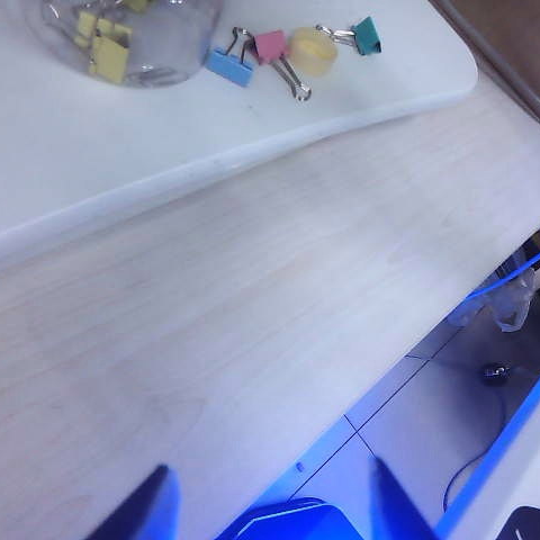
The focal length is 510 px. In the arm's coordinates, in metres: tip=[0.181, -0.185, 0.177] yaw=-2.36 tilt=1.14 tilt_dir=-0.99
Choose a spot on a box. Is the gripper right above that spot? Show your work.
Box: pixel (161, 51)
Spot straight below the gripper: below the picture
Offset right in the picture ≈ -0.049 m
Offset up in the picture ≈ 0.244 m
Picture right, in the arm's axes = (cos(yaw), sin(yaw)) = (cos(-2.36), sin(-2.36)) = (-0.710, -0.704)
Picture up, in the arm's axes = (-sin(yaw), cos(yaw)) = (0.704, -0.710)
Move = offset right * picture right + offset up * picture up = -0.049 * (-0.710, -0.704) + 0.244 * (0.704, -0.710) = (0.207, -0.139) m
Target = tip + move = (0.181, -0.185) + (0.207, -0.139) = (0.388, -0.324) m
Length of the move = sqrt(0.207^2 + (-0.139)^2) = 0.249 m
Lined up (within 0.02 m)? 0.249 >= 0.02, so no
